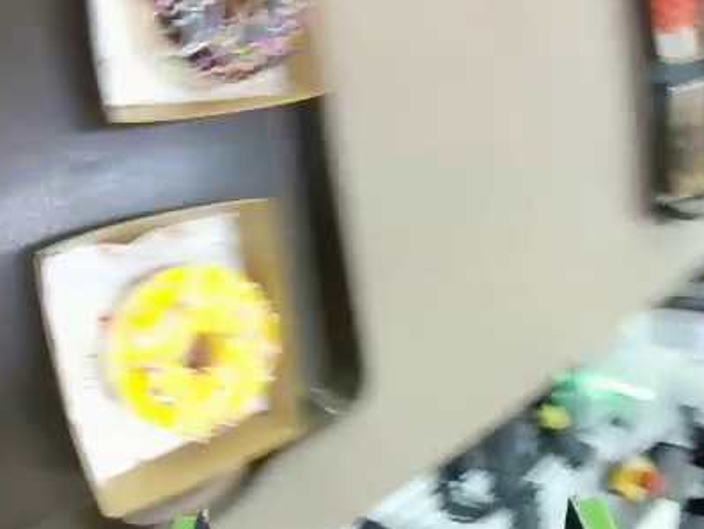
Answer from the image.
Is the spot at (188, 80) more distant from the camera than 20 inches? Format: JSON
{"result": false}
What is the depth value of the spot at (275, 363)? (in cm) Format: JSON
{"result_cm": 37.9}
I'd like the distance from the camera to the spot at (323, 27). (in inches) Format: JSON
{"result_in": 16.1}
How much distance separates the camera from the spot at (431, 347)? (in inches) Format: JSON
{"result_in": 19.9}
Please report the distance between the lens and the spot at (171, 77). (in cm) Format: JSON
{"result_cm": 31.9}
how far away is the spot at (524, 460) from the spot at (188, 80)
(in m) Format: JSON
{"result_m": 0.729}
